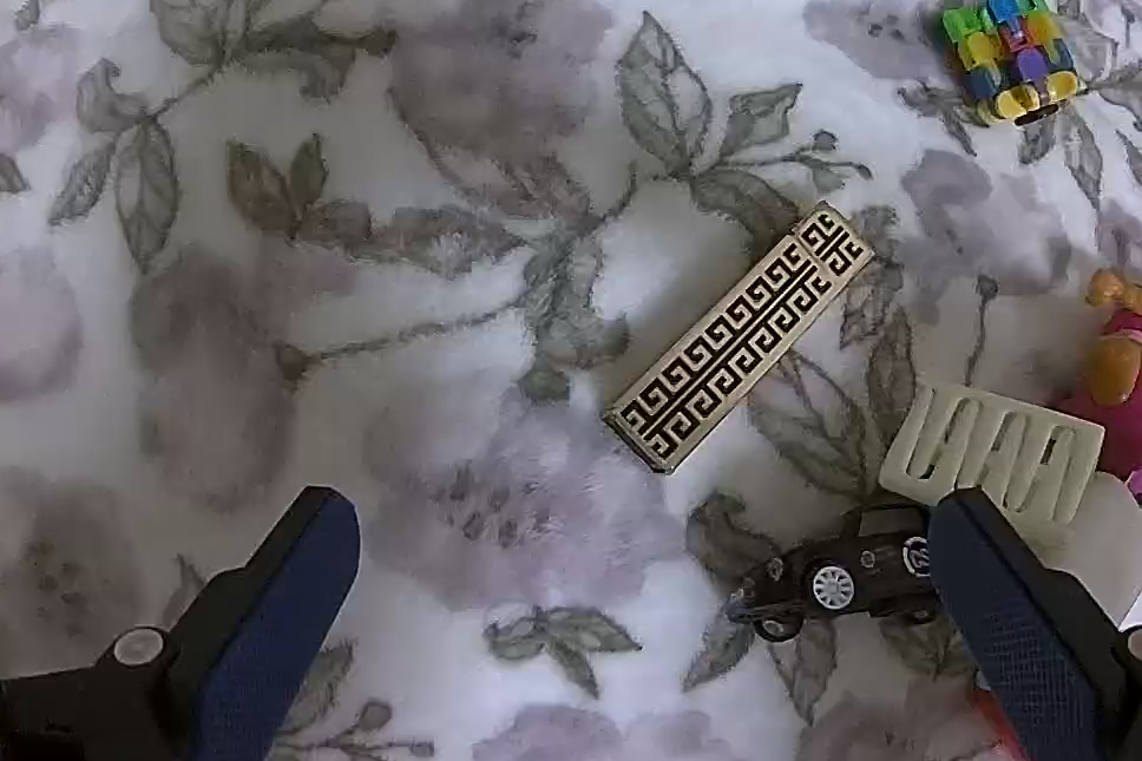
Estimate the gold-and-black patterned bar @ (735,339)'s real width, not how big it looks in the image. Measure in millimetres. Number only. 20
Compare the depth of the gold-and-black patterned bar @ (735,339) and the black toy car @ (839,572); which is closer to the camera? black toy car
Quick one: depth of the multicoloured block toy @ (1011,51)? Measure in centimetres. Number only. 19.2
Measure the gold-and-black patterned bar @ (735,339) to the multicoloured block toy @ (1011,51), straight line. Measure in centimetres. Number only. 12.7
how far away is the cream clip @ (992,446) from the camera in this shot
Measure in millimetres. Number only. 151
